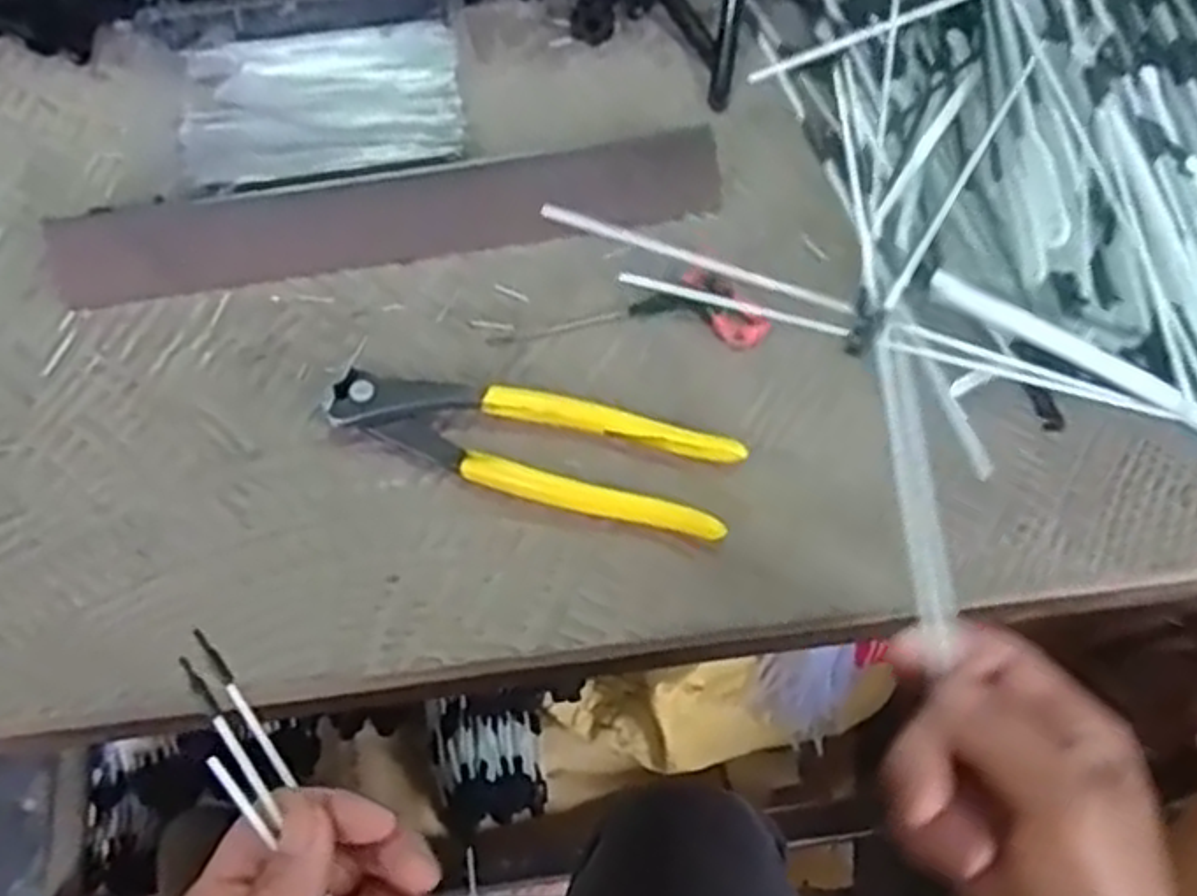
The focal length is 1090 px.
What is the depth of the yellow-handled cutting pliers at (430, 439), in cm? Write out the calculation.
Edge pixels: (326, 418), (716, 517)
Actual size across the line of sight ≈ 15.9 cm
Size in the image = √((716 − 326)² + (517 − 418)²) = 402 px
Depth = focal length × actual size ÷ size in the image = 1090 × 15.9 ÷ 402 = 43.1 cm
